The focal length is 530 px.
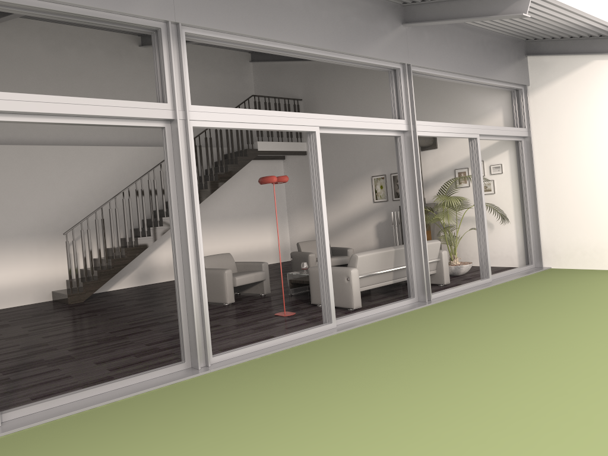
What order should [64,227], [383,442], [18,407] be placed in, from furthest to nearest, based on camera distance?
[64,227] > [18,407] > [383,442]

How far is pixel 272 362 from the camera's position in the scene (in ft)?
15.4

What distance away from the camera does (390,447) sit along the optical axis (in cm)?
286

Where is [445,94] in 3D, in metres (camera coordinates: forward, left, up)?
(10.07, -2.71, 2.16)

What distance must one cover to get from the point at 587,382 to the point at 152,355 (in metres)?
3.87

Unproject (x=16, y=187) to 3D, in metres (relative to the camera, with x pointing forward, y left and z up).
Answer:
(9.85, 5.38, 0.38)

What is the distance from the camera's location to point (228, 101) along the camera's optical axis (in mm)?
14192

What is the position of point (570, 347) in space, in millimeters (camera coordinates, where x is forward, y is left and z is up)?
(4367, -2210, -1162)

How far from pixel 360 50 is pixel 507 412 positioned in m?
4.32

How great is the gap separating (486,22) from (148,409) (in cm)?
661

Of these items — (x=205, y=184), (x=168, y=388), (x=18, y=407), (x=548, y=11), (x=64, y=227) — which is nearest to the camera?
(x=18, y=407)

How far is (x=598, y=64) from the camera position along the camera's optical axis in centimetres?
800

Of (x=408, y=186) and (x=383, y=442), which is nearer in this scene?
(x=383, y=442)

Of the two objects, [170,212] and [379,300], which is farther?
[379,300]

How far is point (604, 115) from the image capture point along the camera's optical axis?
7.98 m

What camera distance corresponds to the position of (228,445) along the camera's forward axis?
3076 millimetres

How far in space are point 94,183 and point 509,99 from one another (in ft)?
26.7

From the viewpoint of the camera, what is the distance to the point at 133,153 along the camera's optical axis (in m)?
11.3

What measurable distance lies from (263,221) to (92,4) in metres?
9.55

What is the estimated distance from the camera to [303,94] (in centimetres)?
1318

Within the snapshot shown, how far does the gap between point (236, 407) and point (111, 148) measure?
28.2 ft

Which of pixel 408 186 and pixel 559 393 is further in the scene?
pixel 408 186

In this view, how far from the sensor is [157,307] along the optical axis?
826 cm
